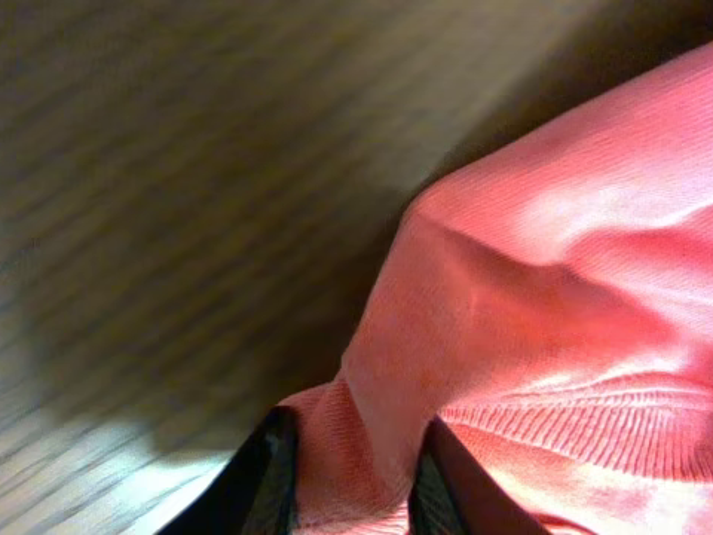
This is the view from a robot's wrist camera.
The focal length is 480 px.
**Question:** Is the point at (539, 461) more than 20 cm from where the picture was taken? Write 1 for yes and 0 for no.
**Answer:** 0

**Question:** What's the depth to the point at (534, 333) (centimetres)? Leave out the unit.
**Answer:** 9.7

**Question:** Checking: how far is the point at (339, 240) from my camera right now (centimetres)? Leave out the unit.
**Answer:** 9.0

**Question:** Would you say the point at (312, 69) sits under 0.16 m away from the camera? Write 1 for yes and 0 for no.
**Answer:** 1

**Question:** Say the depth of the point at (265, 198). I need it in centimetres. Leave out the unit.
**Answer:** 8.5

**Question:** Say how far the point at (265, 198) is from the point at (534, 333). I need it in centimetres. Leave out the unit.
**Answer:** 5.9

